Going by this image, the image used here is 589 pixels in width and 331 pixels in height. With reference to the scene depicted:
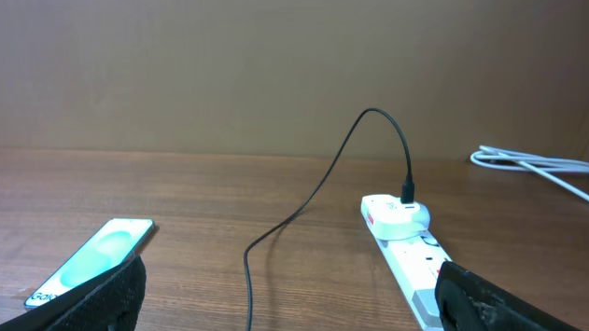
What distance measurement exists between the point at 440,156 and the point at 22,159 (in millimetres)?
887

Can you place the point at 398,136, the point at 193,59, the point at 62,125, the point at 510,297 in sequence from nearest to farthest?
the point at 510,297, the point at 193,59, the point at 398,136, the point at 62,125

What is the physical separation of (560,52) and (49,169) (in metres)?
0.983

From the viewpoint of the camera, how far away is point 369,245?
15.37 inches

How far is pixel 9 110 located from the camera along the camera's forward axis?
25.86 inches

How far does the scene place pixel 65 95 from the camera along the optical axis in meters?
0.632

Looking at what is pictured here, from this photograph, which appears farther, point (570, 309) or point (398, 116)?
point (398, 116)

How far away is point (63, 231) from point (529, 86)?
809 millimetres

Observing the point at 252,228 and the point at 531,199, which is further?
the point at 531,199

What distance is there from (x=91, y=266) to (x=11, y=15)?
55.5 centimetres

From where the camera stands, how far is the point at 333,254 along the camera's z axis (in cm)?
37.6

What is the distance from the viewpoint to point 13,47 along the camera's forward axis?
595mm

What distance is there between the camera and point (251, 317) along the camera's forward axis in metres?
0.294

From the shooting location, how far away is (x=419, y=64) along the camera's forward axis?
1.831ft

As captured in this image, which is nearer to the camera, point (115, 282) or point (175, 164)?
point (115, 282)

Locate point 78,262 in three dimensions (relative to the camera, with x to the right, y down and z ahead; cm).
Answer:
(-25.2, 11.4, 34.9)

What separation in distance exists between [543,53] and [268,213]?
0.558m

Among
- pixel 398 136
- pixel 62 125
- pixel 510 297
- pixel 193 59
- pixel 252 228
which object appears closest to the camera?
pixel 510 297

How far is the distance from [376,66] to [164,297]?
50.1cm

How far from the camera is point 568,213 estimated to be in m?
0.456

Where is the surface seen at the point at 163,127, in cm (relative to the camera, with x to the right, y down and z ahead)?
(-28.2, -8.3, 64.9)

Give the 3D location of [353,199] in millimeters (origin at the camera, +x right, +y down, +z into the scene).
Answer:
(95, 56, 490)

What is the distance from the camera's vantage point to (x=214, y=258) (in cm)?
36.8
